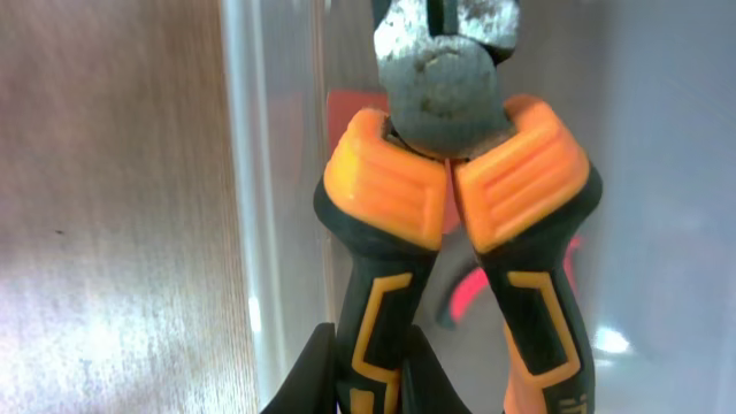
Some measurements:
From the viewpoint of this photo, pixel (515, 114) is 6 cm away.
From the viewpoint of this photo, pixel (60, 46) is 21 cm away.
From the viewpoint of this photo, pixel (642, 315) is 23 cm away.
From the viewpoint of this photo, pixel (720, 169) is 22 cm away.
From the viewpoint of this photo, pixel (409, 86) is 6 cm away.
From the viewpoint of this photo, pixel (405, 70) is 6 cm away.
